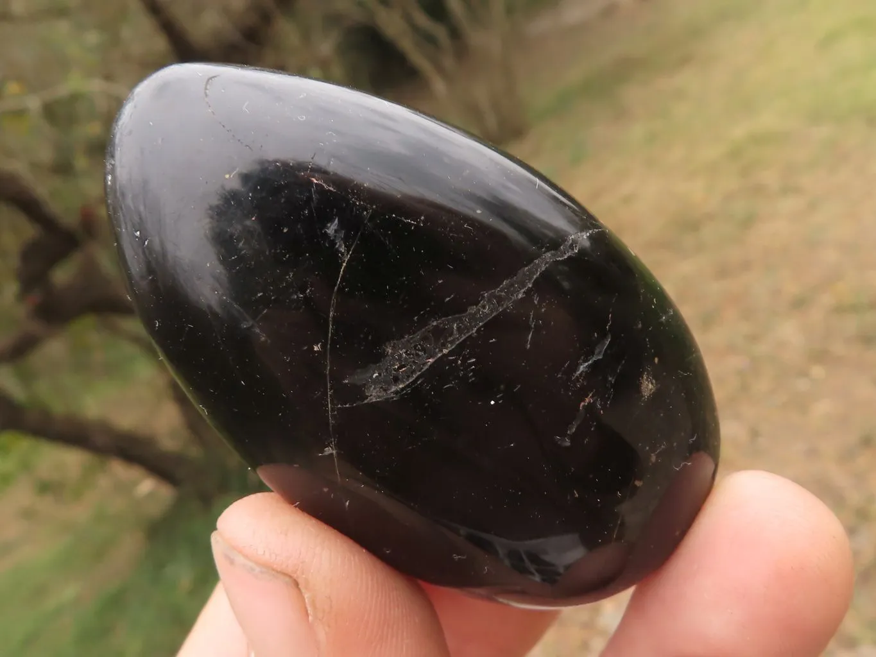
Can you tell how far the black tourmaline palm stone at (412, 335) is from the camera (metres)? Roughly 0.101 metres
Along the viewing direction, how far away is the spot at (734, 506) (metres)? Roughly 0.117 metres
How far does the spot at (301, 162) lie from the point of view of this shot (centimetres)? Roughly 10.1 centimetres
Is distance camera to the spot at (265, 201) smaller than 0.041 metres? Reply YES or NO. NO
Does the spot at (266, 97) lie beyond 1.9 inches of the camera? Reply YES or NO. YES
